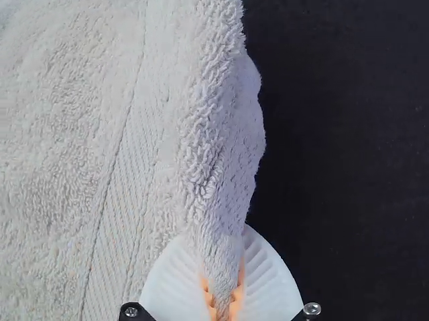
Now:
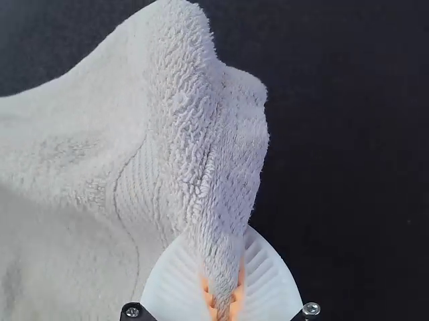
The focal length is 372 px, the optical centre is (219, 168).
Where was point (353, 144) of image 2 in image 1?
[407, 90]
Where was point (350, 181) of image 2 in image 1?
[409, 146]
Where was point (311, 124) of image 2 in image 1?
[344, 58]
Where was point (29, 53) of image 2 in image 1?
out of view
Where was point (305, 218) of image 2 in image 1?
[348, 205]
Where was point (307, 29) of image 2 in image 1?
out of view
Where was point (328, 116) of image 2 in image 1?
[367, 49]
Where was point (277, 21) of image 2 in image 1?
out of view
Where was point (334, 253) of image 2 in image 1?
[392, 259]
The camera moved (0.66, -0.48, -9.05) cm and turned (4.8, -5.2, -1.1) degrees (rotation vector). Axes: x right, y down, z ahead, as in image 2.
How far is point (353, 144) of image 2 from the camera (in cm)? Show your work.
In image 1: (407, 90)
Lens distortion: too large to triangulate
Depth by eye ≈ 21.6 cm
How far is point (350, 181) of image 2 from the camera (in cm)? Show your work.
In image 1: (409, 146)
Lens distortion: too large to triangulate
Depth by eye ≈ 20.9 cm
